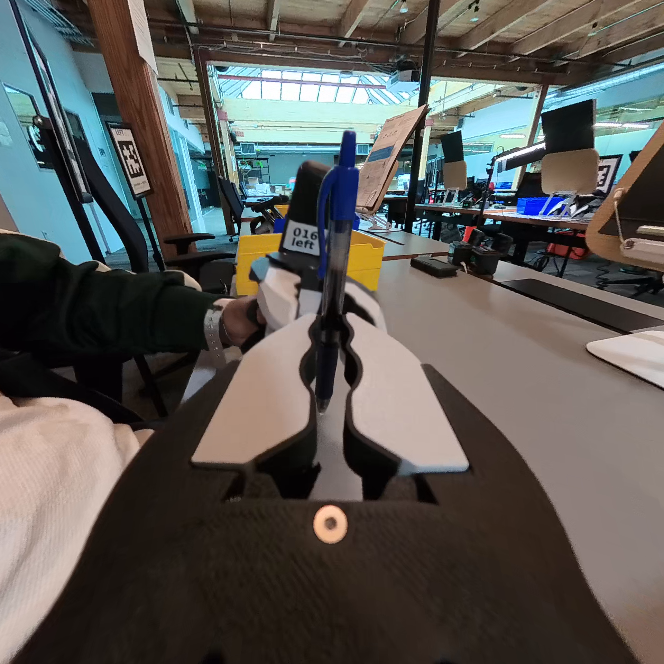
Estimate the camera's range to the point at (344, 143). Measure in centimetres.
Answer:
10.2cm
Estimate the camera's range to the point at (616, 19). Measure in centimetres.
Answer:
457.6cm
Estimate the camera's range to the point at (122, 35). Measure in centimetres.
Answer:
128.5cm
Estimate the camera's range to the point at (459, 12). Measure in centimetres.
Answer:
429.2cm
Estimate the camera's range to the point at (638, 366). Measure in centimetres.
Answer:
33.7cm
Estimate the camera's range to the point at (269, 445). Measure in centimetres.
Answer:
6.8cm
